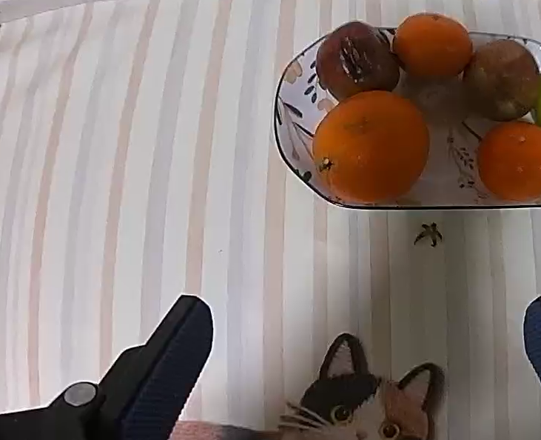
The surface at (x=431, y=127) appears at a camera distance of 34 cm.
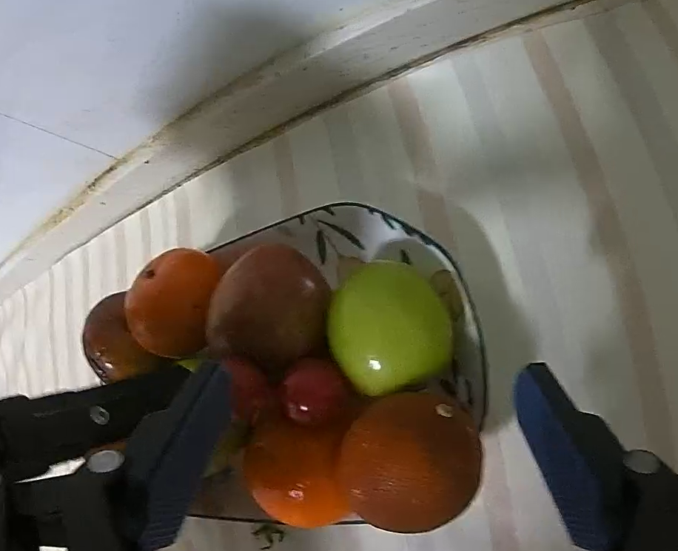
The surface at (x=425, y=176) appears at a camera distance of 23 cm.
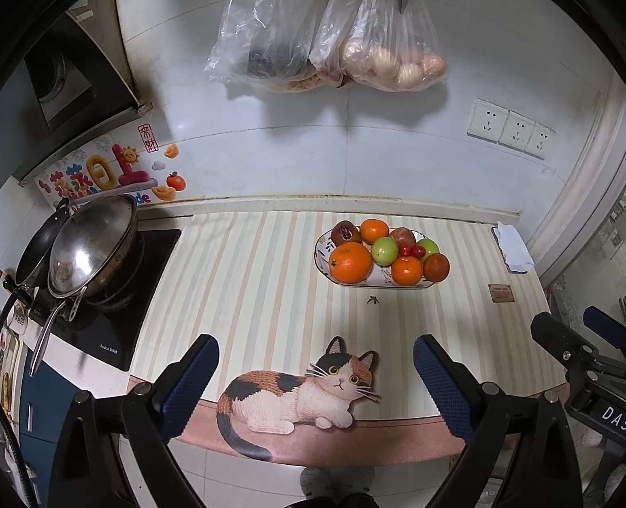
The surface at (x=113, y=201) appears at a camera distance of 45 cm.
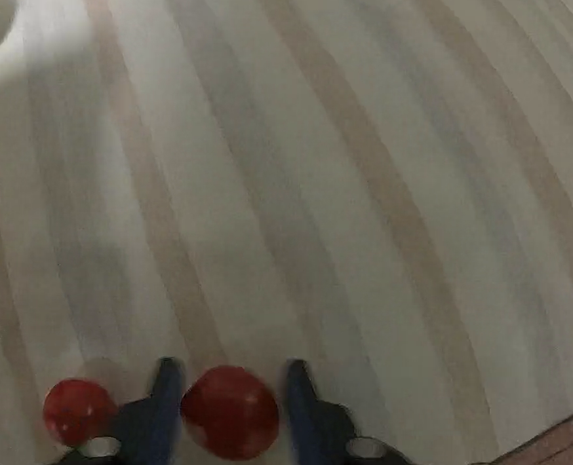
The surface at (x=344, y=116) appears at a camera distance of 13 cm.
